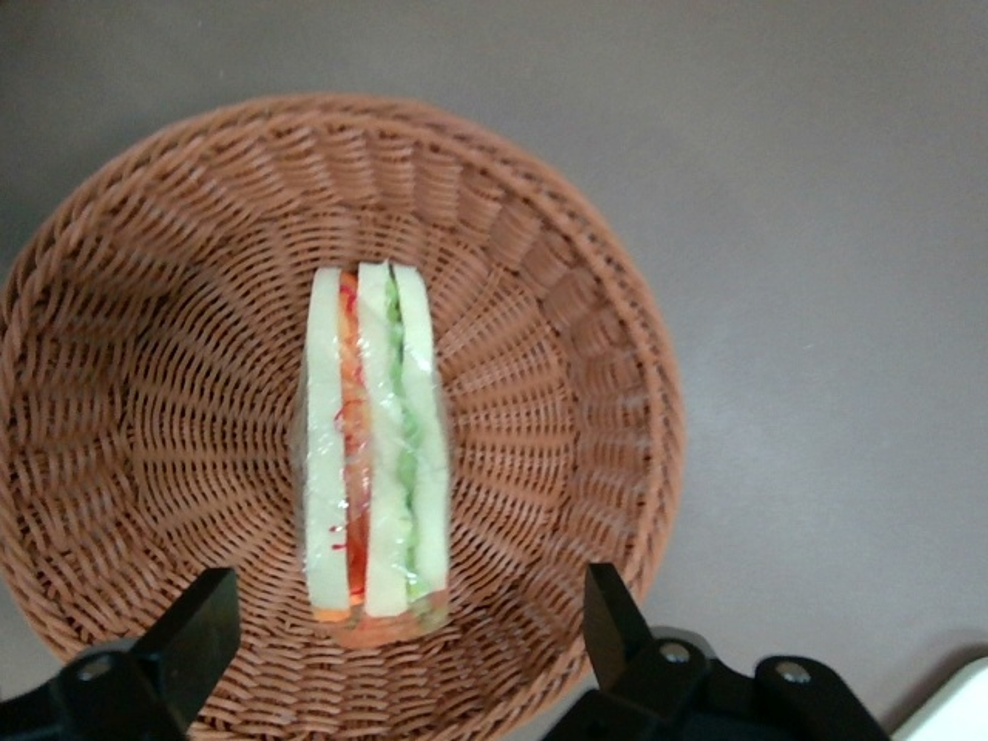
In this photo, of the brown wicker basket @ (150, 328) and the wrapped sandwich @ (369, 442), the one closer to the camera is the wrapped sandwich.
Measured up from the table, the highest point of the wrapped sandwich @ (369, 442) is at 12.6 cm.
